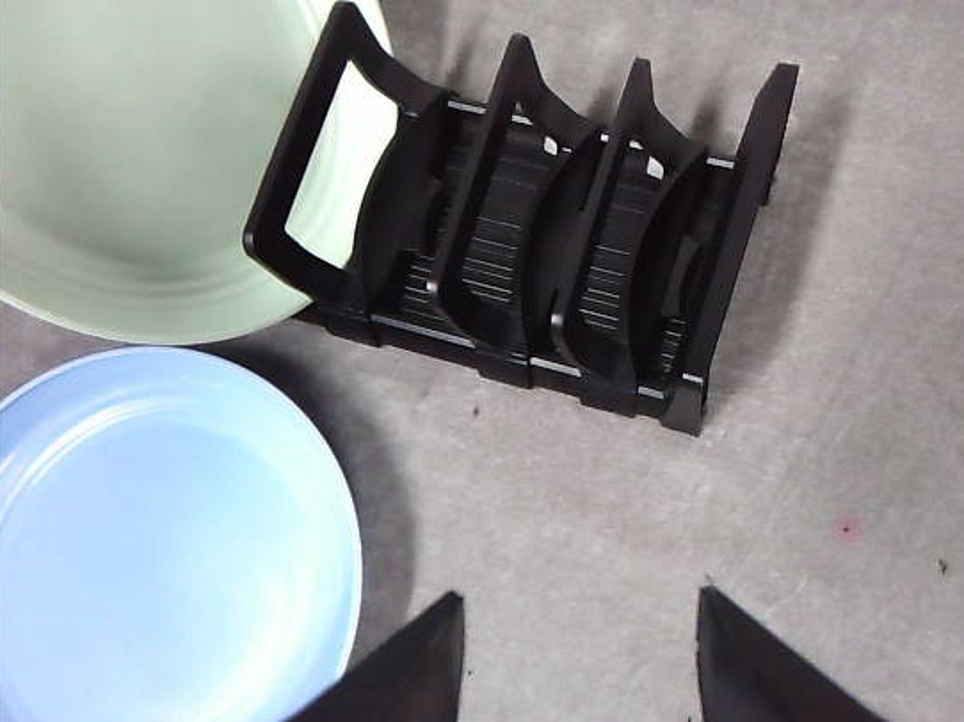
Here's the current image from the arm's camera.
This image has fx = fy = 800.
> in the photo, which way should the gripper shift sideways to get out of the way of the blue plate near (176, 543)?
right
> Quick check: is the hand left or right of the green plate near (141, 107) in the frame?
right
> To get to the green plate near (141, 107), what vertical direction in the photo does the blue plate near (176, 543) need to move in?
up
